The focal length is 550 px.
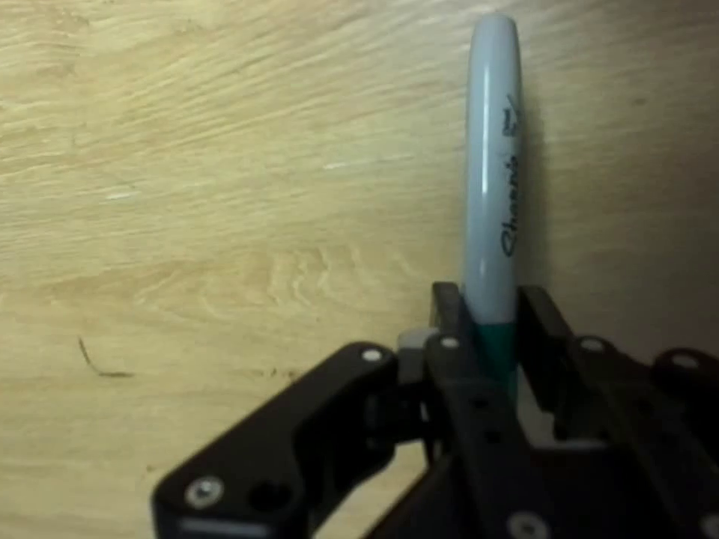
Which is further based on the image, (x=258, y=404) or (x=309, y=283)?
(x=258, y=404)

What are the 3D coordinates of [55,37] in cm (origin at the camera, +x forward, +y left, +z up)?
(27.0, 14.6, 11.2)

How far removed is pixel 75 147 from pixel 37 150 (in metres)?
0.024

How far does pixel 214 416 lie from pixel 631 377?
10.71 inches

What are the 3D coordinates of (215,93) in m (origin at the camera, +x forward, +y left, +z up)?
(0.259, 0.067, 0.082)

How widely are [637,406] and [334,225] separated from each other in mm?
187

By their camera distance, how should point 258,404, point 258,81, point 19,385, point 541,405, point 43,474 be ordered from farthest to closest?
point 43,474 → point 19,385 → point 258,404 → point 258,81 → point 541,405

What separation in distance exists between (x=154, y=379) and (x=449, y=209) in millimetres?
208

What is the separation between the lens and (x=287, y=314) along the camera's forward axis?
292mm

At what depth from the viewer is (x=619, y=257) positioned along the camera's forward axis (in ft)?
0.768

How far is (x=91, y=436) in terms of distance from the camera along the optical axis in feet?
1.213

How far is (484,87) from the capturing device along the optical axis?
0.509 ft

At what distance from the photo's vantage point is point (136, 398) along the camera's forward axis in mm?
345

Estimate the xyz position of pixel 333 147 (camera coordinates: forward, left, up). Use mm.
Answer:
(252, 12, 56)

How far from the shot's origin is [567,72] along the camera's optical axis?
0.215m

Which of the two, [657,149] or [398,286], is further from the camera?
[398,286]

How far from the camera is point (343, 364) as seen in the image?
117mm

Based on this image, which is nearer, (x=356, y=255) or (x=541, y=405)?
(x=541, y=405)

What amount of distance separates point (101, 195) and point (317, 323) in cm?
13.3

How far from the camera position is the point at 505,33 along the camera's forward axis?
157 mm

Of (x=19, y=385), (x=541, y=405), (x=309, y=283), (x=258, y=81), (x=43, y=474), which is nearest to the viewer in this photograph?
(x=541, y=405)

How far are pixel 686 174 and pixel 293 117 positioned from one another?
16.8cm

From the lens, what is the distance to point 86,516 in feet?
1.321
